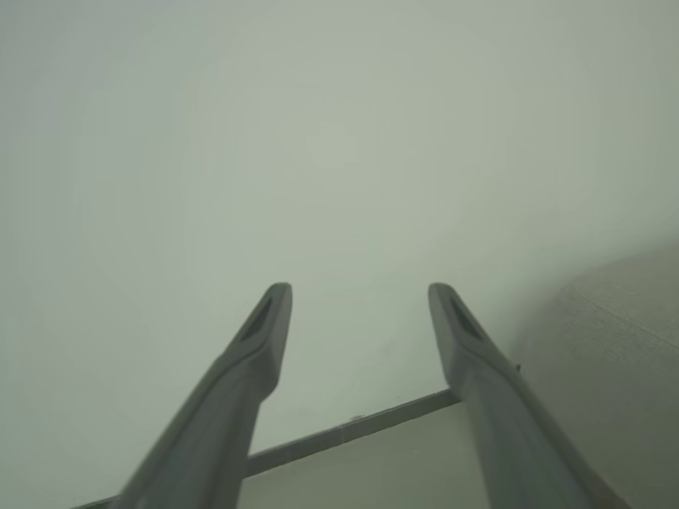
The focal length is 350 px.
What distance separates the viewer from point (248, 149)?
40.7 cm

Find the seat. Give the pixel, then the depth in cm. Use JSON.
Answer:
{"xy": [678, 367], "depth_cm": 32.9}

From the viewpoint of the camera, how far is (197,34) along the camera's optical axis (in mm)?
347

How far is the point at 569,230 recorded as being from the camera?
1.950 ft

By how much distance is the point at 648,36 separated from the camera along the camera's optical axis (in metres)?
0.467

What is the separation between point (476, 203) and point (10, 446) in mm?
750

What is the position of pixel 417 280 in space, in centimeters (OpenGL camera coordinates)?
(12.6, -4.1, -55.1)

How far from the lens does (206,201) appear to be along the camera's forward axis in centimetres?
41.9

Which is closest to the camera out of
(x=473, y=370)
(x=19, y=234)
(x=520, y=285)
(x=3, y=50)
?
(x=473, y=370)

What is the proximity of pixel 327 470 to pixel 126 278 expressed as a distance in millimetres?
442

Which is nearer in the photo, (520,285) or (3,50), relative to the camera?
(3,50)

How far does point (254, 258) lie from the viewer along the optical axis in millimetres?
464

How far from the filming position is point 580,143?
521mm

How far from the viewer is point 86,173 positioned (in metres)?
0.376

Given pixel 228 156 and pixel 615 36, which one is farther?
pixel 615 36

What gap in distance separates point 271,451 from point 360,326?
27.9 centimetres

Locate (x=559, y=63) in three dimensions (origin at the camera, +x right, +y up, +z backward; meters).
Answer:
(0.313, 0.274, -0.453)

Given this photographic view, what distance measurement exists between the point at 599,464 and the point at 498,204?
1.256 ft
